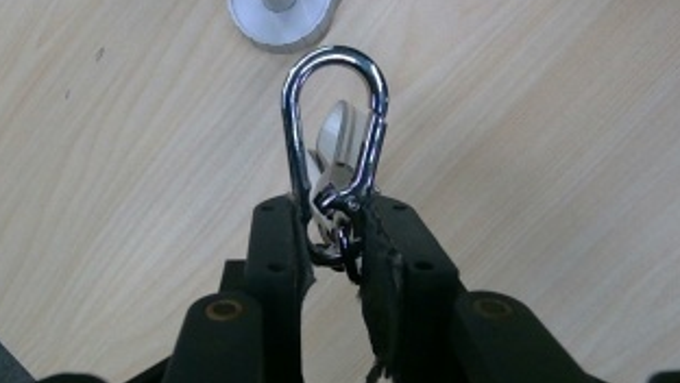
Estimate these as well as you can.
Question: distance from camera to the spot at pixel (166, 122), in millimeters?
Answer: Roughly 277 mm.

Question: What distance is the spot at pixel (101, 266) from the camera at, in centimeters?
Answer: That's 28.2 cm.

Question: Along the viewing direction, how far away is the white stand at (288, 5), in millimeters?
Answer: Depth: 253 mm.

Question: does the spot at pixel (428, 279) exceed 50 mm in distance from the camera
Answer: Yes.

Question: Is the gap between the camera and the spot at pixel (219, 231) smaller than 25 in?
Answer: Yes.

